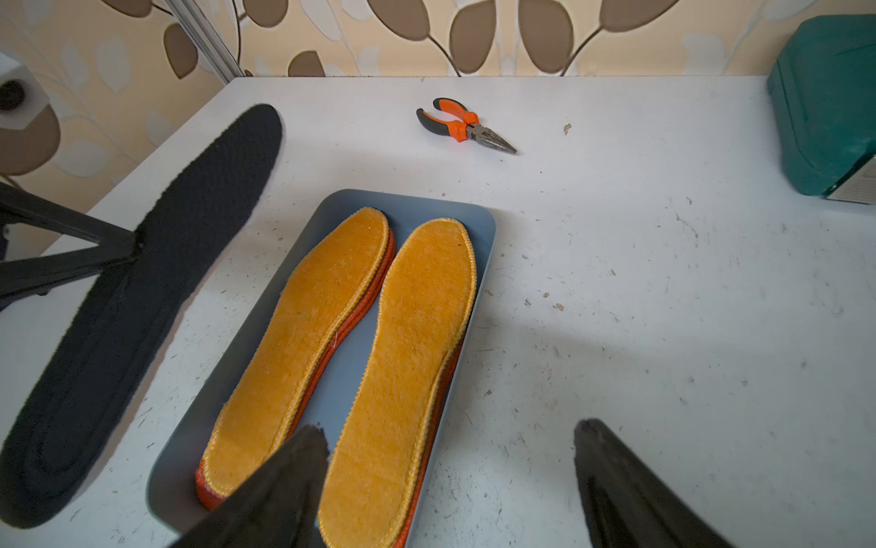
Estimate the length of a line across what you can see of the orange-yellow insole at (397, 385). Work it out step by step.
Real size ≈ 5.6 cm
Opposite edges: (363, 375), (437, 397)
Size in pixels = sqrt((437 - 363)^2 + (397 - 375)^2) = 77 px
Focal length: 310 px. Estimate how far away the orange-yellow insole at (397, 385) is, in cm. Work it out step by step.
Distance = focal length * real size / size in pixels = 310 * 5.6 / 77 = 22.5 cm
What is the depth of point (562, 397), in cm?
22.3
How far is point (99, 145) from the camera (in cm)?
52.4
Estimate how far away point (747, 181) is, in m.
0.29
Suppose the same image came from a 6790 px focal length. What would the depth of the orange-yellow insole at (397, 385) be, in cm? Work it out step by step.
Distance = focal length * real size / size in pixels = 6790 * 5.6 / 77 = 493.8 cm
